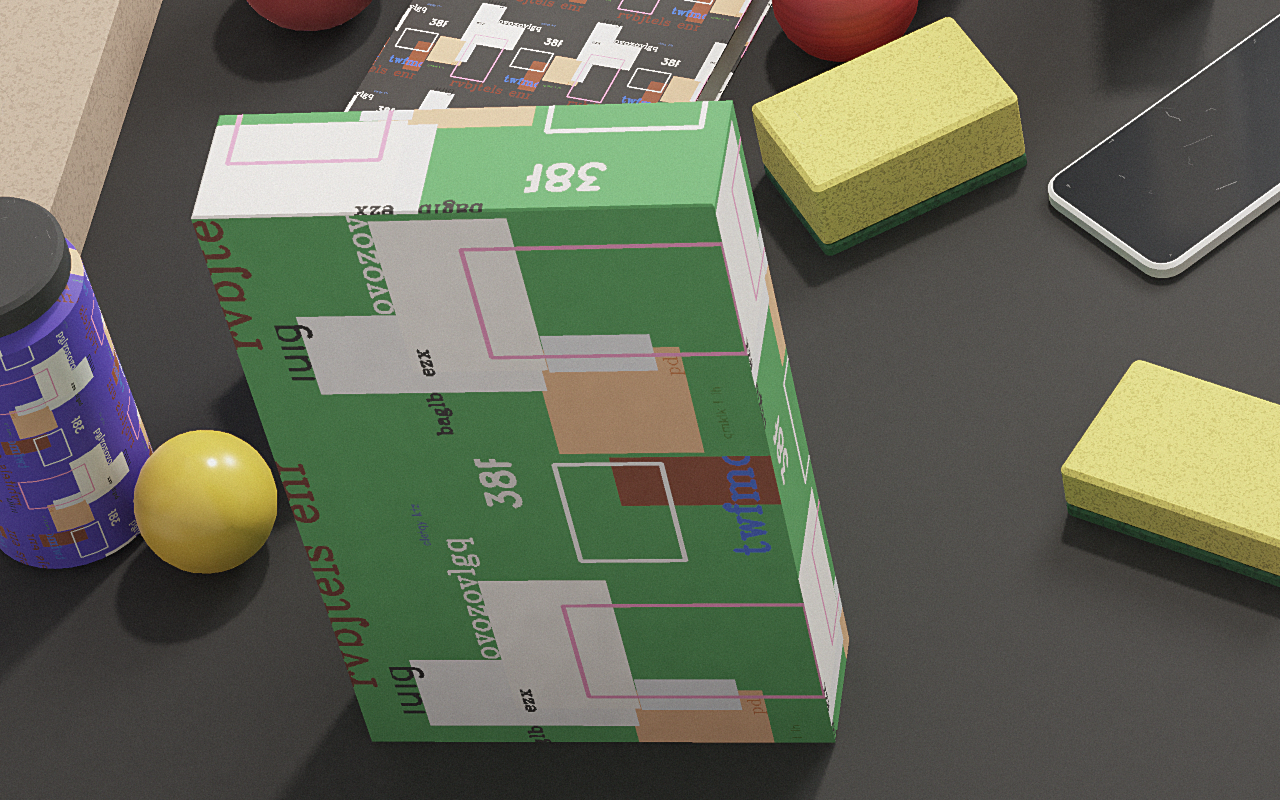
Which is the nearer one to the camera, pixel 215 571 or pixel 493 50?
pixel 215 571

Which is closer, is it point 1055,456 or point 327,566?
point 327,566

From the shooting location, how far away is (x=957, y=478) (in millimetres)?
1782

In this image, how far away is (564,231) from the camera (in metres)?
1.513

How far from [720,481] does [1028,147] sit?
1.160 feet

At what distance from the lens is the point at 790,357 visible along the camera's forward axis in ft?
6.039

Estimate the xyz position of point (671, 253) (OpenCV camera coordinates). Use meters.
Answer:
(0.010, -0.049, 1.515)

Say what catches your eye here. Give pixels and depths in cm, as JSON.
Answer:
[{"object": "sponge", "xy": [890, 135], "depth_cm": 185.9}]

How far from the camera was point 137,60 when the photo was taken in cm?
202.1

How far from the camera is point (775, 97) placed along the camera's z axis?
188.5cm

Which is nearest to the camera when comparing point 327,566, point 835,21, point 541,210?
point 541,210

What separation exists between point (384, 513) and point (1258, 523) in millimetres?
330

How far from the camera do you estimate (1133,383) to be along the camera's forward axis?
1.763 meters

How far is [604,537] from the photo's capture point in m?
1.631

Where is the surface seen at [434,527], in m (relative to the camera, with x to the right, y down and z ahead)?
(-0.074, 0.046, 1.640)

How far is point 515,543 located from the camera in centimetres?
164.0

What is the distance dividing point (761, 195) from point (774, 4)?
8.7cm

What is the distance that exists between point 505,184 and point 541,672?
24.8 centimetres
